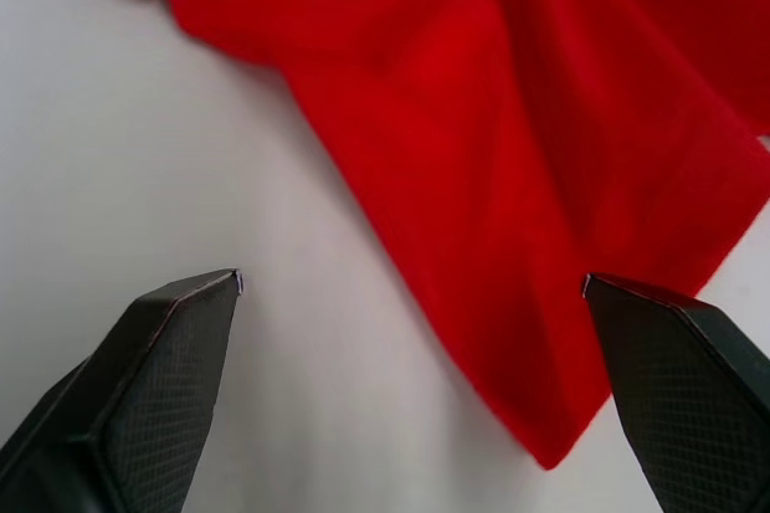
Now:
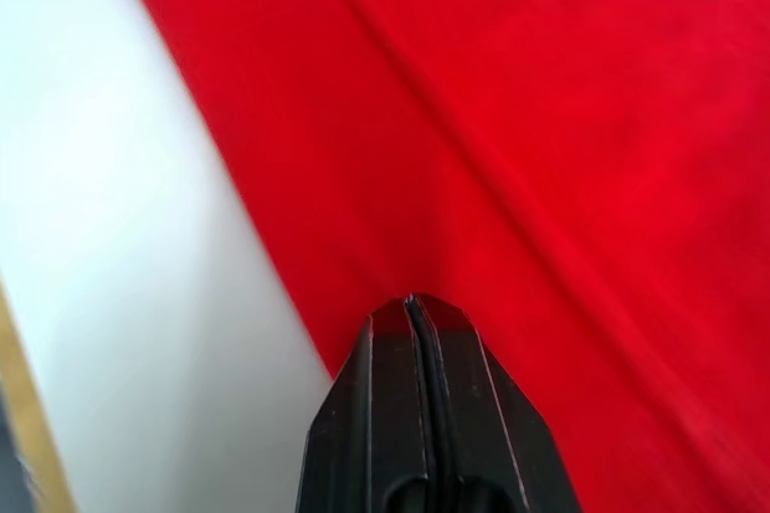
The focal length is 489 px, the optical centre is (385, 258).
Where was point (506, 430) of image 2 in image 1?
on the gripper
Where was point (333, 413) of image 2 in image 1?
on the gripper
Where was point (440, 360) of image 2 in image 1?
on the gripper
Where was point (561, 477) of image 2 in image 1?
on the gripper
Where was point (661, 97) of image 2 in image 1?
out of view
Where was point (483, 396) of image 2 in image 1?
on the gripper
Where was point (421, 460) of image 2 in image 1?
on the gripper
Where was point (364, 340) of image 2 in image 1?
on the gripper
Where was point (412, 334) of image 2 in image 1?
on the gripper
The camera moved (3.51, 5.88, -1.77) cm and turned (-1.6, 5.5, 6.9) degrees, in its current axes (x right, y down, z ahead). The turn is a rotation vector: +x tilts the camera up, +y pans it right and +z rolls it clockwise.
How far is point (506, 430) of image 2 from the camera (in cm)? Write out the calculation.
Match in image 1: it moves with the camera, so can't triangulate
Depth ≈ 6.1 cm
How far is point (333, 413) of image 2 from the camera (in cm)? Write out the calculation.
Match in image 1: it moves with the camera, so can't triangulate
Depth ≈ 6.3 cm
